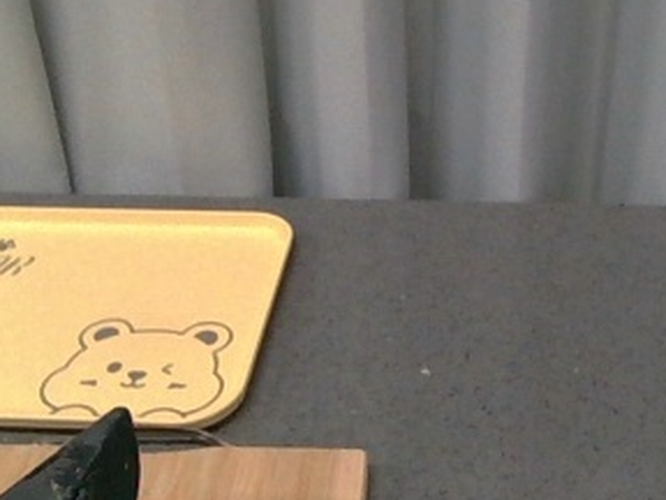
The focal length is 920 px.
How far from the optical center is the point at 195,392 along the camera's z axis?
542mm

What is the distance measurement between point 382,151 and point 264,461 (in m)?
0.318

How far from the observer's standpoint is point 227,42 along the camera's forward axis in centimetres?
68.7

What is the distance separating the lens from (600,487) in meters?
0.461

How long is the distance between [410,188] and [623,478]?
350mm

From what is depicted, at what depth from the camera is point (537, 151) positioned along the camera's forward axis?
2.346ft

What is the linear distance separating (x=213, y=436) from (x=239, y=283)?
0.158m

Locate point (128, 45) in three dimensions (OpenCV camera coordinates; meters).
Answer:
(-0.150, -0.152, 0.695)

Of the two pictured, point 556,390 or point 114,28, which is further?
point 114,28

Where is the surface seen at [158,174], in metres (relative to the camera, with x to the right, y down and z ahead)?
(-0.138, -0.061, 0.754)

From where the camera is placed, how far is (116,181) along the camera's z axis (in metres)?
0.771

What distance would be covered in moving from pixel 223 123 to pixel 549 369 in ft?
1.061

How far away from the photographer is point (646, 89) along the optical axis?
0.681m

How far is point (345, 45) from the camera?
0.676 m

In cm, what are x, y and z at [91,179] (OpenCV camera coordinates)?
(-19.7, -5.9, 77.7)

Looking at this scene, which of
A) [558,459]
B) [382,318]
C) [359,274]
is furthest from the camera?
[359,274]

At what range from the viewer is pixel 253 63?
2.316 ft

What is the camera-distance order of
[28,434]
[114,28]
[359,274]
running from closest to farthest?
[28,434]
[359,274]
[114,28]

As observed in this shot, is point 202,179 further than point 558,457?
Yes

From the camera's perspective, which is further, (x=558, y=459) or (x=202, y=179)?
(x=202, y=179)

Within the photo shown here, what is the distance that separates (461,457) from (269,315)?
0.167 meters

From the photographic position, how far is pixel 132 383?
21.74 inches

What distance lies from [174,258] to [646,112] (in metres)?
0.371
